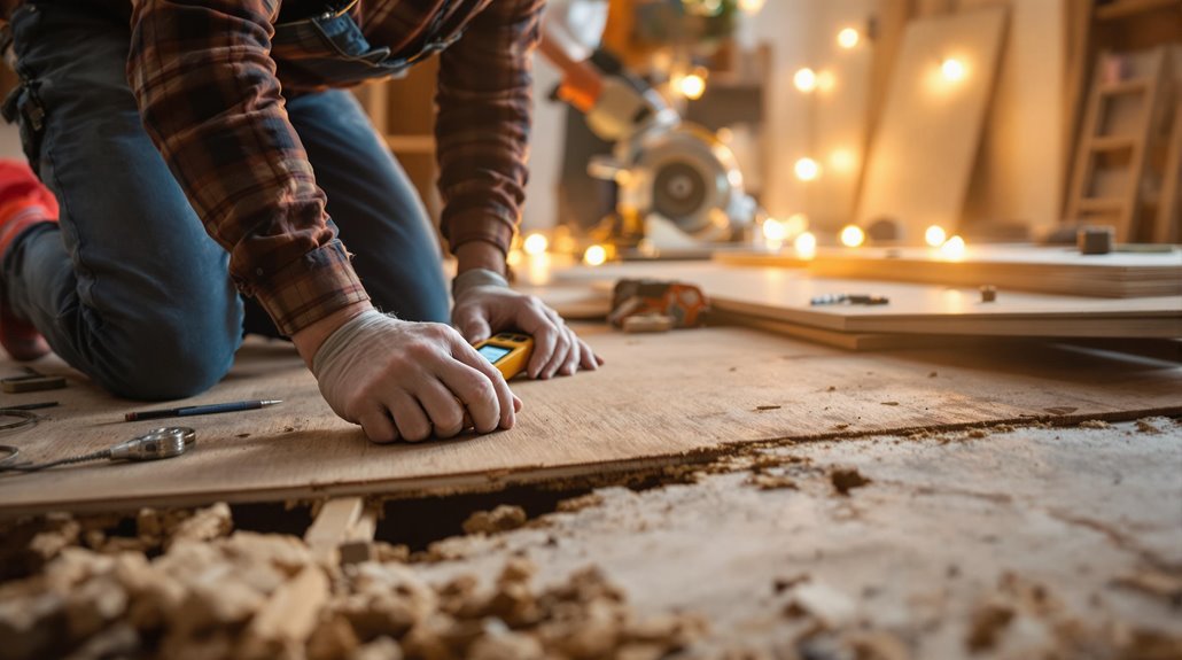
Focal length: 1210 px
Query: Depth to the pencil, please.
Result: 4.3ft
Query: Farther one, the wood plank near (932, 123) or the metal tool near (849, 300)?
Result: the wood plank
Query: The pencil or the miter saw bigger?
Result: the miter saw
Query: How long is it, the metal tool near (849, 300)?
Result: 0.4ft
